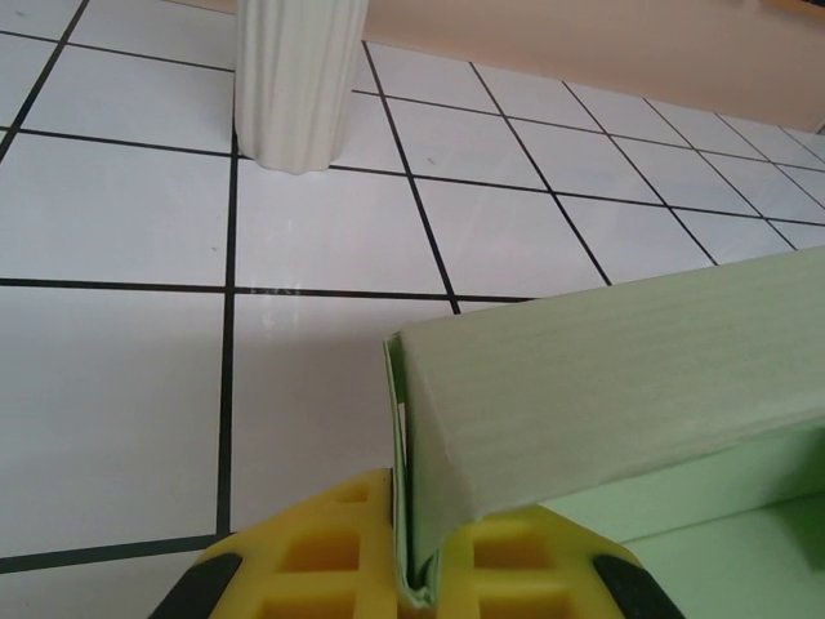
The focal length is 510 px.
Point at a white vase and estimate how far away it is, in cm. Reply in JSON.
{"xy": [297, 44], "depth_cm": 22.5}
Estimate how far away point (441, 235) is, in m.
0.27
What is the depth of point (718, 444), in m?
0.06
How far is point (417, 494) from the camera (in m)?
0.07
